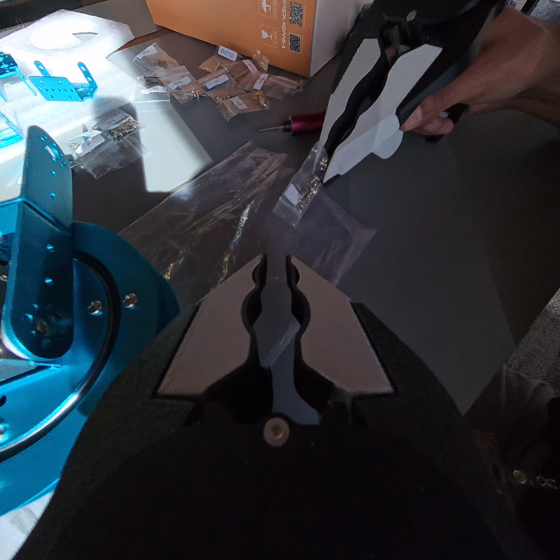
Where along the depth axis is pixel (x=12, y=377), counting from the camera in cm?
8.8
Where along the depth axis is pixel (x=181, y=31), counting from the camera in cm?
35.5
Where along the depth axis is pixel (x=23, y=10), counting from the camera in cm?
92.7
